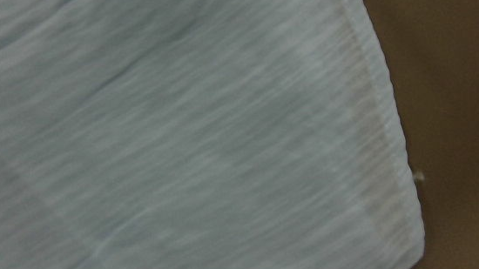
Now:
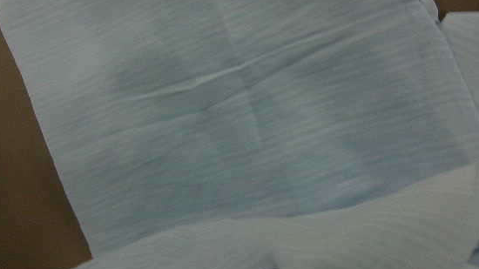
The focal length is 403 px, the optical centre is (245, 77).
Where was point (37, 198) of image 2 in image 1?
out of view
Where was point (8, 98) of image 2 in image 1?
out of view
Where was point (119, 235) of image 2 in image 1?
out of view
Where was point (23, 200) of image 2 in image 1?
out of view
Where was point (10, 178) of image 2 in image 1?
out of view
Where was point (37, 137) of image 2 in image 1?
out of view
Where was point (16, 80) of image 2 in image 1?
out of view
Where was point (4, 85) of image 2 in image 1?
out of view
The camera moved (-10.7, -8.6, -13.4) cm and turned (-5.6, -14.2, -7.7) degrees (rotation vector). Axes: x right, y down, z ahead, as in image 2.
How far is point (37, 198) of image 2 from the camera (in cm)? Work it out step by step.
Match in image 1: out of view, so can't triangulate
Depth by eye ≈ 37.5 cm
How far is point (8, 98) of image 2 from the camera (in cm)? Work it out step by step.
Match in image 1: out of view, so can't triangulate
Depth by eye ≈ 37.7 cm
